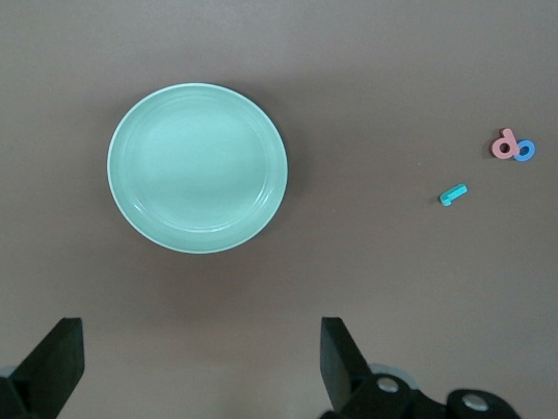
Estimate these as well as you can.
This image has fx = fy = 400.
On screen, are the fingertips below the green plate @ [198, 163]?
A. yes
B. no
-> A
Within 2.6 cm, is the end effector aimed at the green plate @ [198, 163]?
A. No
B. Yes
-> A
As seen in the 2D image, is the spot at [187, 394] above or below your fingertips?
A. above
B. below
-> B
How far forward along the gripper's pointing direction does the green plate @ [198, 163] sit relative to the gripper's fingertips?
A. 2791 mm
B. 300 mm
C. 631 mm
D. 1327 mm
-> B
